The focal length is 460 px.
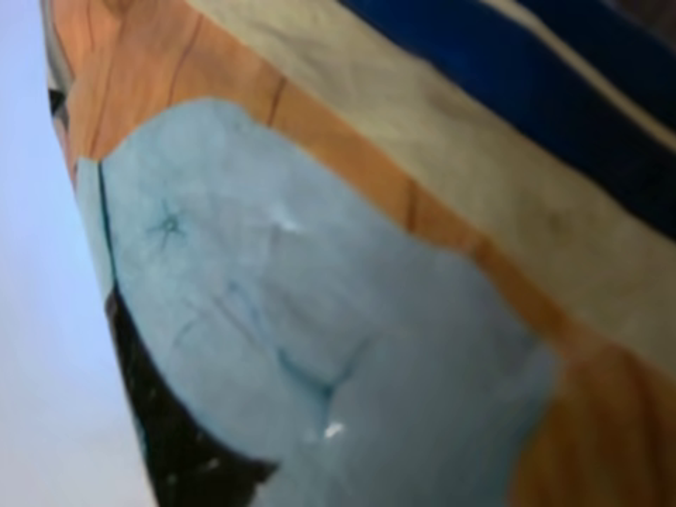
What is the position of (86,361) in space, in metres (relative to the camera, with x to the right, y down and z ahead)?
(-0.133, 0.057, 0.229)

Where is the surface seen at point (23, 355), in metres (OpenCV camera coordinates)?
(-0.159, 0.052, 0.215)

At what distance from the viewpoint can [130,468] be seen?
29.8 centimetres

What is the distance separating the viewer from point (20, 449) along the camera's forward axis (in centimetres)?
25.5

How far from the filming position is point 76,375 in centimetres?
23.3

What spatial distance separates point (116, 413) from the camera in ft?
0.856

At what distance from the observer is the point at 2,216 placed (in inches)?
6.69

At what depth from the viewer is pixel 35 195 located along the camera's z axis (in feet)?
0.557

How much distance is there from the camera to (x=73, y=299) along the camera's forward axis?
0.204 meters

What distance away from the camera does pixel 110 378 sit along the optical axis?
0.793 ft

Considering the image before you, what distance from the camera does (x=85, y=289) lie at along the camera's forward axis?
0.666 ft
